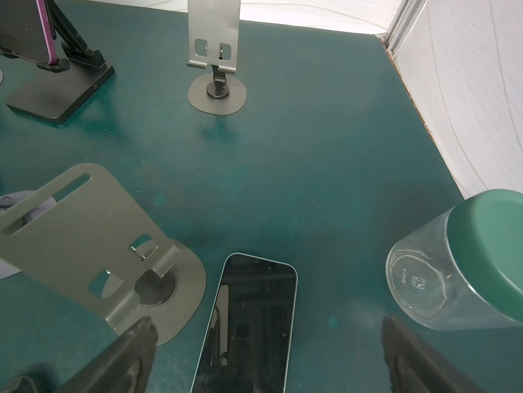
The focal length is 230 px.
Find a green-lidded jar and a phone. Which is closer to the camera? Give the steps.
Green-lidded jar: pixel (491, 266), depth ≈ 14.0 cm
Phone: pixel (245, 350), depth ≈ 19.2 cm
Compare the depths: 14.0 < 19.2
Answer: green-lidded jar
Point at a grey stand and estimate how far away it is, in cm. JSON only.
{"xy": [75, 246], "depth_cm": 12.7}
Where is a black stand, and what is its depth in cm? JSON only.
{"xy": [50, 97], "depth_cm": 28.8}
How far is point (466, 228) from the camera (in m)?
0.154
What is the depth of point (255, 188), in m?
0.273
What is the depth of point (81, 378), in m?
0.067
